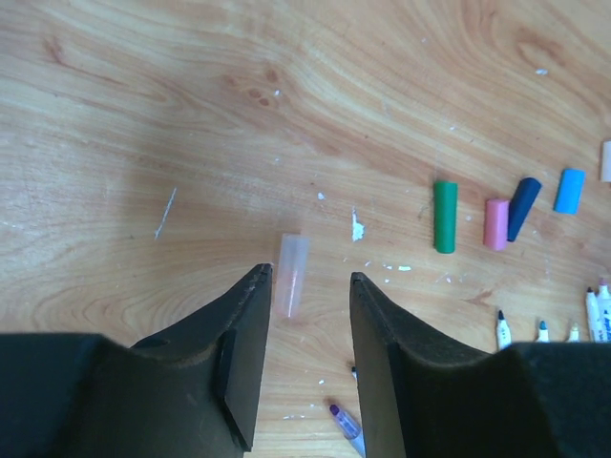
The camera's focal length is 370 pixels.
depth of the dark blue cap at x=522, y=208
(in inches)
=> 9.3 inches
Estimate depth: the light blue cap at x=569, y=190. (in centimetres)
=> 25.7 centimetres
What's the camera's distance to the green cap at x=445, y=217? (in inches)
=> 8.2 inches
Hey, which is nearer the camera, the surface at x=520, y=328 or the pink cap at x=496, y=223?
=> the pink cap at x=496, y=223
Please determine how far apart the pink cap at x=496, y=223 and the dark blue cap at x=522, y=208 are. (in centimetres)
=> 2.5 centimetres
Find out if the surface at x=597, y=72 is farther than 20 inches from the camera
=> nope
